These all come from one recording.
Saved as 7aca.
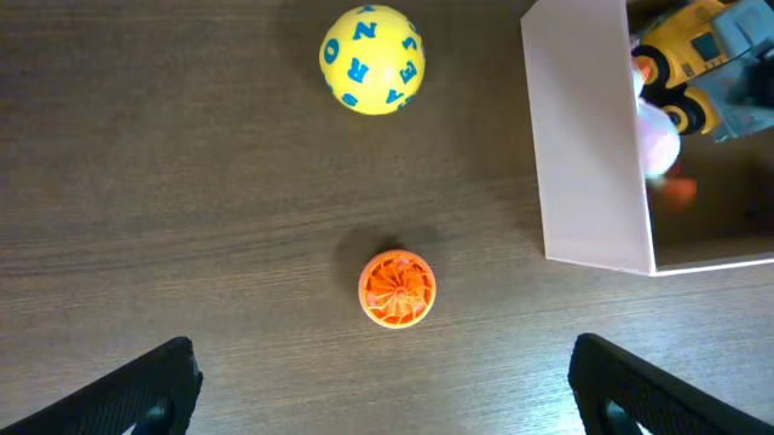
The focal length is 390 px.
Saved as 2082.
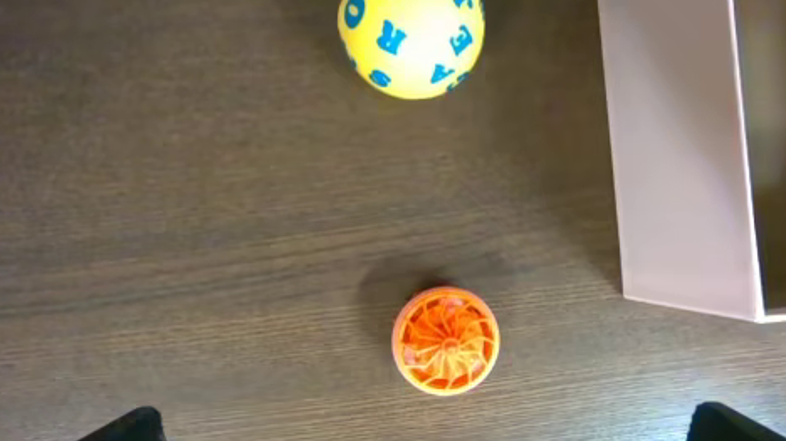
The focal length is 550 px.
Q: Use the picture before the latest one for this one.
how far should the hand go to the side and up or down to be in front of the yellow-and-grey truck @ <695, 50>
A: right 0.206 m, up 0.059 m
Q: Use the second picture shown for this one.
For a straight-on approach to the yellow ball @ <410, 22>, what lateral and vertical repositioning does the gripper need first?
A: left 0.009 m, up 0.055 m
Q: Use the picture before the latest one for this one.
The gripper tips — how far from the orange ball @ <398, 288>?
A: 0.163 m
